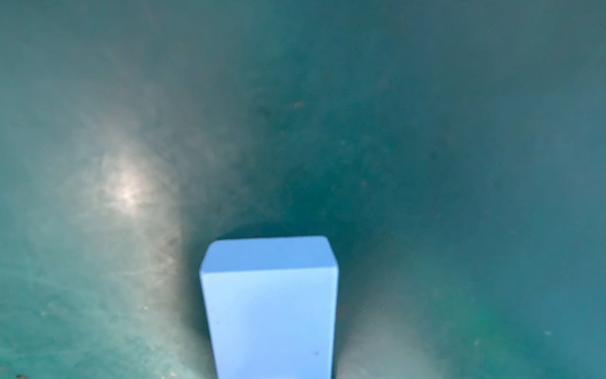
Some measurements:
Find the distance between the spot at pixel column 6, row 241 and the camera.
0.062m from the camera.
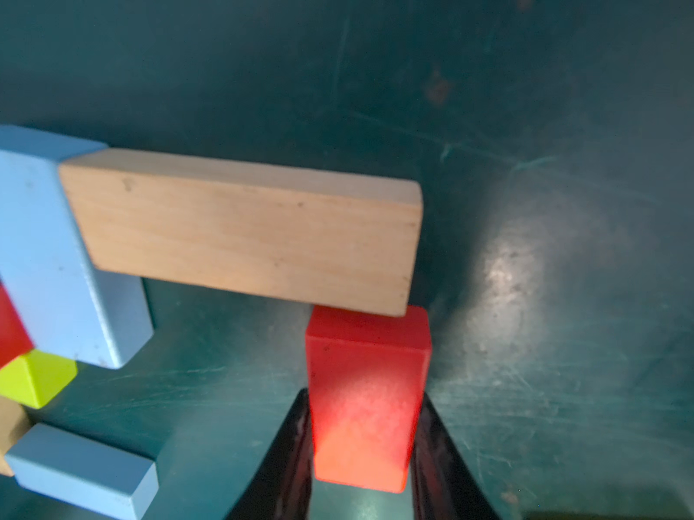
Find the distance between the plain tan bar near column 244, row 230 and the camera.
0.058m from the camera.
